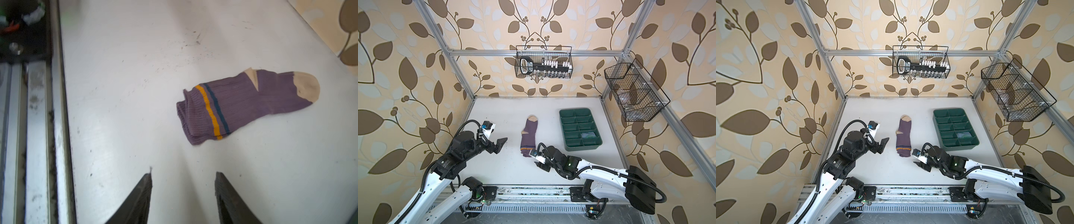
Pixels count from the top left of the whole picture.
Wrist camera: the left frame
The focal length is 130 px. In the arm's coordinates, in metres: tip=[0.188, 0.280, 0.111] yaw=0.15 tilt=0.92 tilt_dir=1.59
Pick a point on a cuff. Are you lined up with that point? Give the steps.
Cuff: pixel (193, 120)
Going straight down, the gripper lands at: (170, 176)
Gap right in the image ≈ 0.034 m
Gap up in the image ≈ 0.078 m
Image right, in the arm's axes = (cos(yaw), sin(yaw)) = (cos(0.15), sin(0.15)) = (0.989, 0.149)
Image up, in the arm's axes = (-sin(yaw), cos(yaw)) = (-0.149, 0.989)
Move = gap right × image right + gap up × image up = 0.034 × (0.989, 0.149) + 0.078 × (-0.149, 0.989) = (0.022, 0.082) m
New position = tip + move = (0.188, 0.280) + (0.022, 0.082) = (0.210, 0.362) m
Distance to move = √(0.022² + 0.082²) = 0.085 m
Lined up (within 0.02 m)? 0.085 ≥ 0.02, so no
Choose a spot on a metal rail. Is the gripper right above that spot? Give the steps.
Metal rail: pixel (38, 136)
Going straight down, the gripper lands at: (170, 176)
Gap right in the image ≈ -0.177 m
Gap up in the image ≈ 0.048 m
Image right, in the arm's axes = (cos(yaw), sin(yaw)) = (cos(0.15), sin(0.15)) = (0.989, 0.149)
Image up, in the arm's axes = (-sin(yaw), cos(yaw)) = (-0.149, 0.989)
Move = gap right × image right + gap up × image up = -0.177 × (0.989, 0.149) + 0.048 × (-0.149, 0.989) = (-0.182, 0.021) m
New position = tip + move = (0.188, 0.280) + (-0.182, 0.021) = (0.006, 0.301) m
Distance to move = √((-0.182)² + 0.021²) = 0.183 m
Lined up (within 0.02 m)? 0.183 ≥ 0.02, so no
